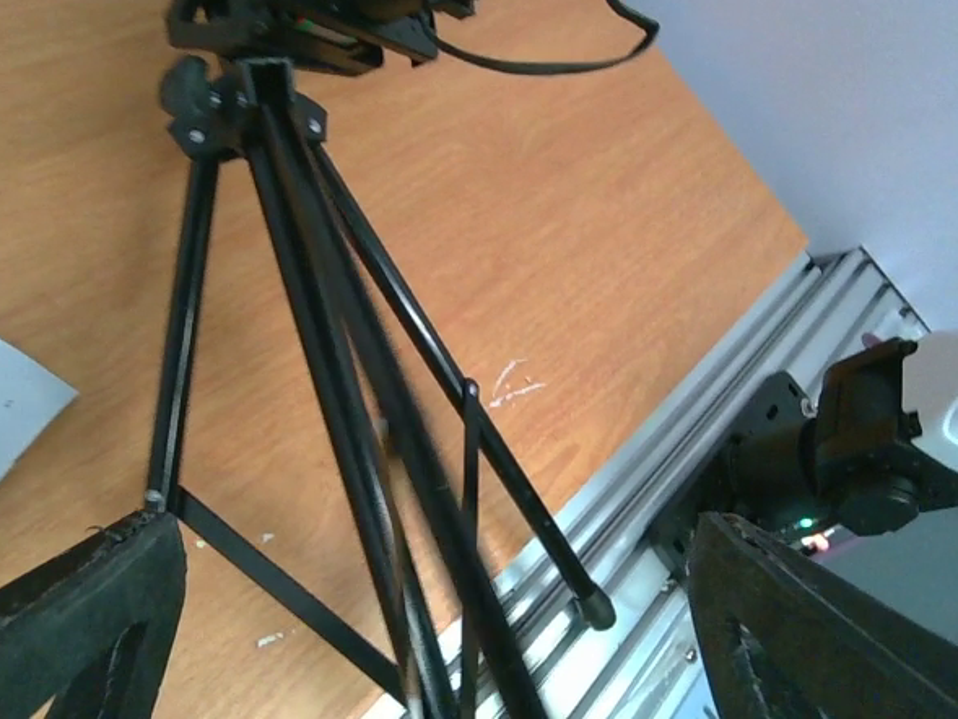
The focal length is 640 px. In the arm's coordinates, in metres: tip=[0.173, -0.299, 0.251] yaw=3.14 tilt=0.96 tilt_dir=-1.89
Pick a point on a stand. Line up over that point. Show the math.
Stand: at (248, 116)
Where the gripper would land: (224, 595)
Error right in the picture ≈ -0.033 m (measured parallel to the ground, though from here the point appears right of the landing spot)
Error up in the picture ≈ 0.160 m
Picture right, in the arm's axes = (cos(yaw), sin(yaw)) = (cos(3.14), sin(3.14)) = (-1.000, 0.002)
Picture up, in the arm's axes = (-sin(yaw), cos(yaw)) = (-0.002, -1.000)
Move = error right * picture right + error up * picture up = -0.033 * (-1.000, 0.002) + 0.160 * (-0.002, -1.000) = (0.033, -0.160) m
New position = tip + move = (0.173, -0.299) + (0.033, -0.160) = (0.206, -0.459) m
Distance to move = sqrt(0.033^2 + (-0.160)^2) = 0.163 m
Lined up before the move (within 0.02 m)? 0.163 >= 0.02, so no
